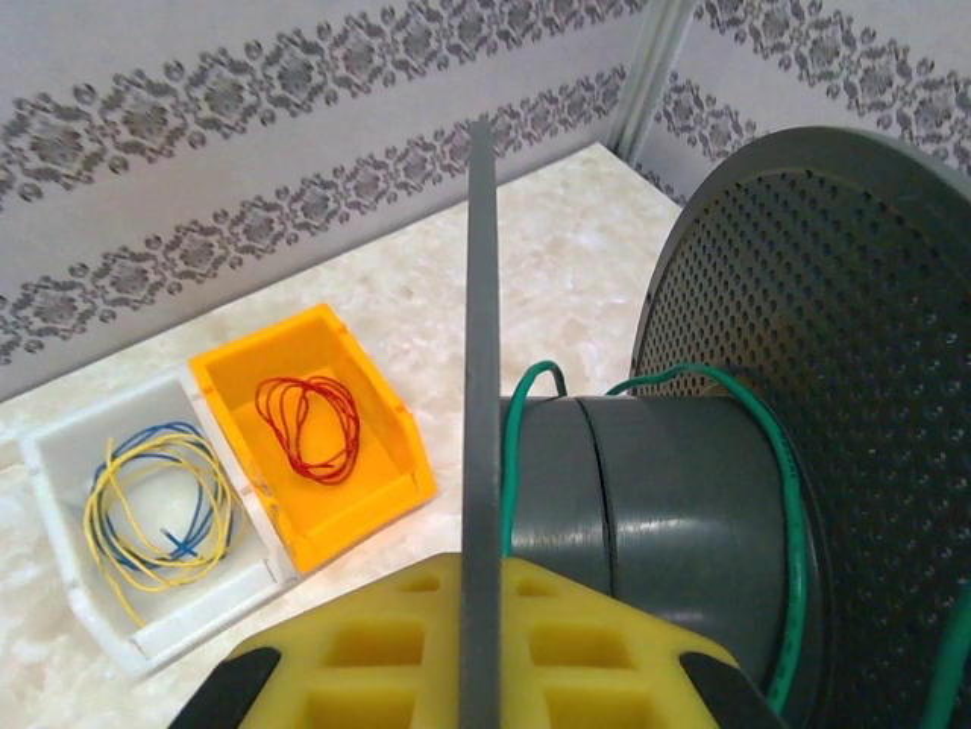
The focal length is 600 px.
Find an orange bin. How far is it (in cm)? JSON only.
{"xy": [319, 520], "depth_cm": 47.8}
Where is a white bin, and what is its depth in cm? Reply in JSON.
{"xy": [65, 448], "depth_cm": 42.7}
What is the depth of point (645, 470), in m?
0.121
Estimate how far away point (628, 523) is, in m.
0.113
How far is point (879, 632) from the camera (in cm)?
10.0
